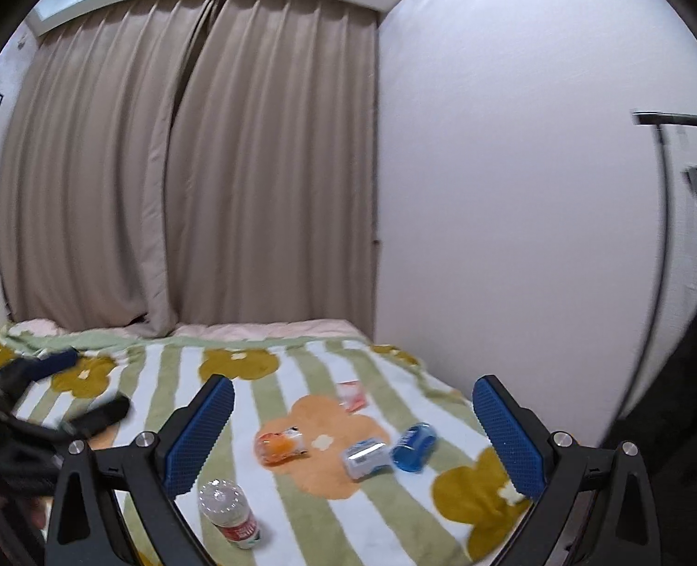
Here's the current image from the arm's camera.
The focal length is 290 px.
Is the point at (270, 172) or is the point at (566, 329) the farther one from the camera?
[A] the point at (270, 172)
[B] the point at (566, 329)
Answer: A
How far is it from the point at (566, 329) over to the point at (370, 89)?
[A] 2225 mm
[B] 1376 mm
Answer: B
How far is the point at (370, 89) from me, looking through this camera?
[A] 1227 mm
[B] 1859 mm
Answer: A
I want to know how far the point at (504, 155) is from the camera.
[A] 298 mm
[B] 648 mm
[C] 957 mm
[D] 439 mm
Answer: B
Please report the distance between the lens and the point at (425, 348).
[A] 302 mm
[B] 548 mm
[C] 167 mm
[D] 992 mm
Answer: D
